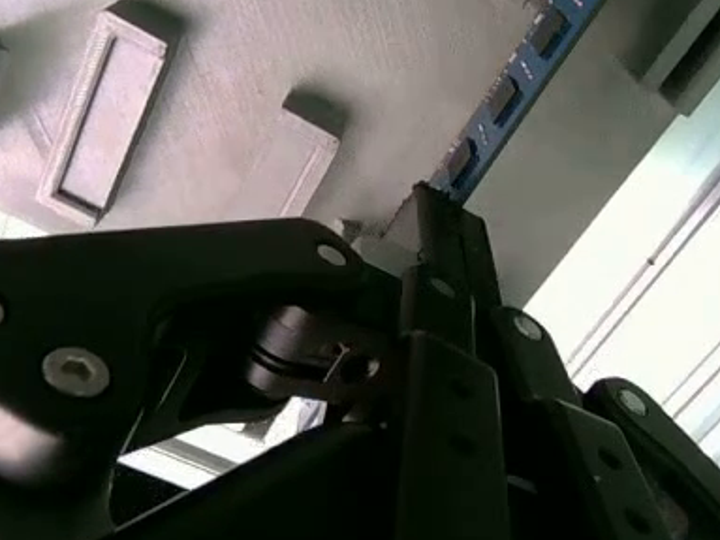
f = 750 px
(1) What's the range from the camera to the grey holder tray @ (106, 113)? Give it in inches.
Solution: Around 7.6 inches.
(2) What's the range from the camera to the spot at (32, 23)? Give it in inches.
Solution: Around 7.5 inches.
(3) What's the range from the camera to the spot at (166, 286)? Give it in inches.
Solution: Around 3.6 inches.
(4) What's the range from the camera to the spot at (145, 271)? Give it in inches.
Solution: Around 3.6 inches.
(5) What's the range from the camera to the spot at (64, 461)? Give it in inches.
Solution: Around 2.7 inches.
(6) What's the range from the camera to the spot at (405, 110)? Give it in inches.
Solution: Around 7.7 inches.
